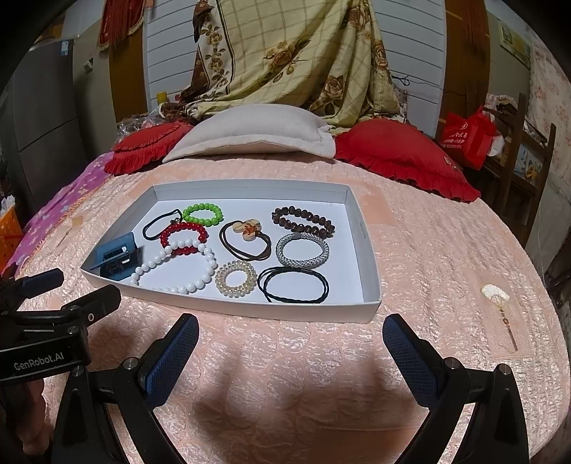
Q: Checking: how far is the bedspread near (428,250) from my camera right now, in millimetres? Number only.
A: 253
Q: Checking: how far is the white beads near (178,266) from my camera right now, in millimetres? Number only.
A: 230
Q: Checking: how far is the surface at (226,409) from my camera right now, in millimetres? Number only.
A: 127
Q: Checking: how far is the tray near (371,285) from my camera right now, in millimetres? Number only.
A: 189
